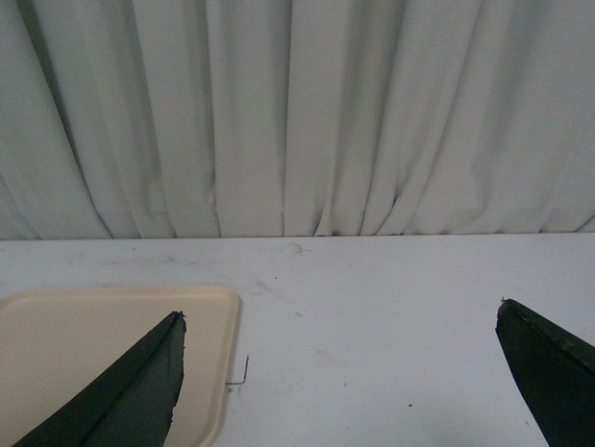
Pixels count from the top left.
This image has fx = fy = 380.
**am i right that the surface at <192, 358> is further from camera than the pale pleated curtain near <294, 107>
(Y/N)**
N

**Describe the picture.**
A flat, rounded-corner tray sits at the left of a scuffed table in front of a hanging curtain, with two dark gripper fingers at the edges.

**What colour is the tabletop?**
The tabletop is white.

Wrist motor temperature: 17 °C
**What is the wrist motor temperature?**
17 °C

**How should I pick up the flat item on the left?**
Grip it by its raised rim and lift it slowly, keeping it level.

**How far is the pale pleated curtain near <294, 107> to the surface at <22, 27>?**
Around 327 mm, point to point.

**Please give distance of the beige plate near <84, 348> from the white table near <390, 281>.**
About 391 mm, straight-line.

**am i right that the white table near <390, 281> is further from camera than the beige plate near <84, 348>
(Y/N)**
Y

